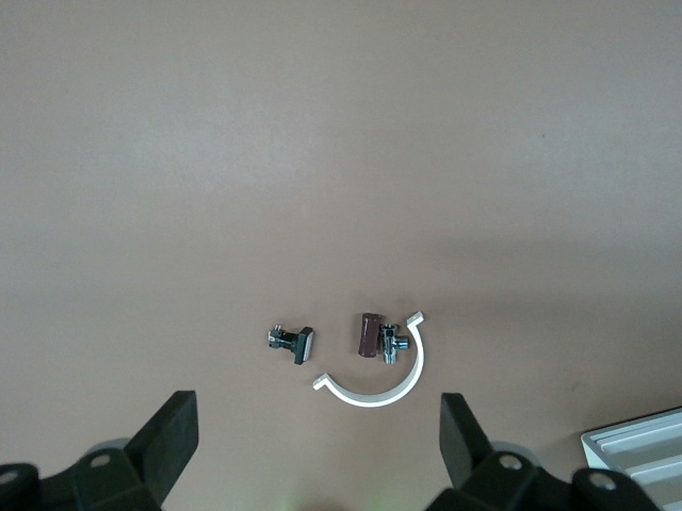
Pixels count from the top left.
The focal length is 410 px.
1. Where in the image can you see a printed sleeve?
Not in this picture
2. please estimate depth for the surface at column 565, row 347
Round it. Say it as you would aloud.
Sixty-three centimetres
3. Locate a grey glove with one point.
Not in frame
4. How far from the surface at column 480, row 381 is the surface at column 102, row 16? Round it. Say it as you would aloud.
Seventy-six centimetres
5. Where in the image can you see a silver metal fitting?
column 396, row 344
